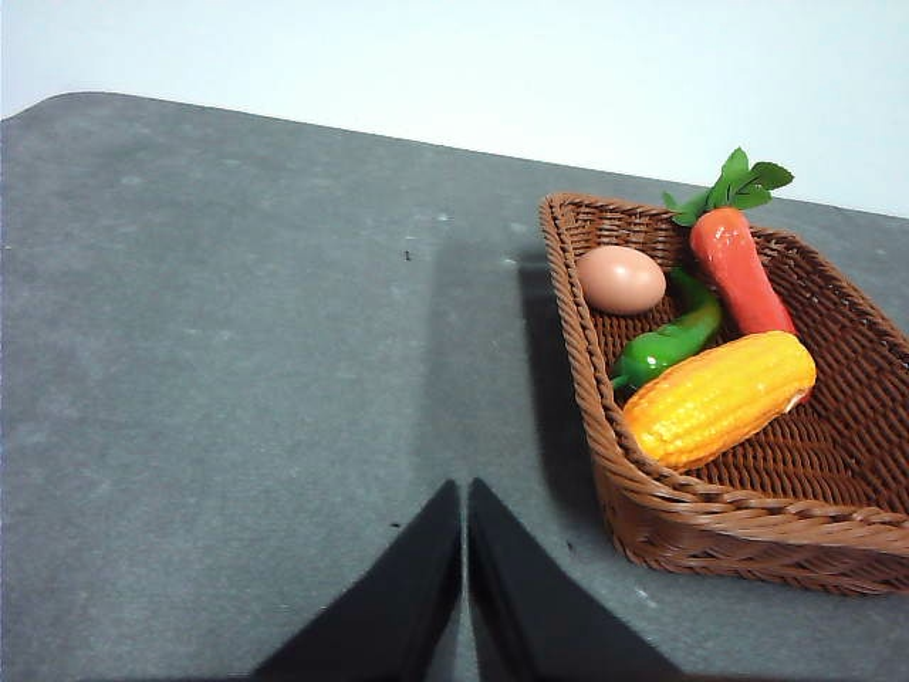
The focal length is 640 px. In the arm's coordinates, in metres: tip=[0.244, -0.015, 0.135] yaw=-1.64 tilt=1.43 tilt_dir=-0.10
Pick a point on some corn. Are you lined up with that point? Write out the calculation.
Corn: at (720, 399)
Spot straight below the gripper: below the image
Error right in the image ≈ 0.126 m
Error up in the image ≈ 0.149 m
Image right, in the arm's axes = (cos(yaw), sin(yaw)) = (cos(-1.64), sin(-1.64)) = (-0.069, -0.998)
Image up, in the arm's axes = (-sin(yaw), cos(yaw)) = (0.998, -0.069)
Move = error right × image right + error up × image up = 0.126 × (-0.069, -0.998) + 0.149 × (0.998, -0.069) = (0.140, -0.136) m
Goal = tip + move = (0.244, -0.015) + (0.140, -0.136) = (0.384, -0.151) m
Length of the move = √(0.140² + (-0.136)²) = 0.195 m
Lined up (within 0.02 m)? 0.195 ≥ 0.02, so no
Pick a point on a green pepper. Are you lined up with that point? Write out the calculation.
Green pepper: at (668, 343)
Spot straight below the gripper: below the image
Error right in the image ≈ 0.121 m
Error up in the image ≈ 0.211 m
Image right, in the arm's axes = (cos(yaw), sin(yaw)) = (cos(-1.64), sin(-1.64)) = (-0.069, -0.998)
Image up, in the arm's axes = (-sin(yaw), cos(yaw)) = (0.998, -0.069)
Move = error right × image right + error up × image up = 0.121 × (-0.069, -0.998) + 0.211 × (0.998, -0.069) = (0.202, -0.135) m
Goal = tip + move = (0.244, -0.015) + (0.202, -0.135) = (0.446, -0.150) m
Length of the move = √(0.202² + (-0.135)²) = 0.243 m
Lined up (within 0.02 m)? 0.243 ≥ 0.02, so no
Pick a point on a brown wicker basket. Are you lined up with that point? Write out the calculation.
Brown wicker basket: at (595, 411)
Spot straight below the gripper: below the image
Error right in the image ≈ 0.058 m
Error up in the image ≈ 0.109 m
Image right, in the arm's axes = (cos(yaw), sin(yaw)) = (cos(-1.64), sin(-1.64)) = (-0.069, -0.998)
Image up, in the arm's axes = (-sin(yaw), cos(yaw)) = (0.998, -0.069)
Move = error right × image right + error up × image up = 0.058 × (-0.069, -0.998) + 0.109 × (0.998, -0.069) = (0.105, -0.065) m
Goal = tip + move = (0.244, -0.015) + (0.105, -0.065) = (0.349, -0.080) m
Length of the move = √(0.105² + (-0.065)²) = 0.123 m
Lined up (within 0.02 m)? 0.123 ≥ 0.02, so no
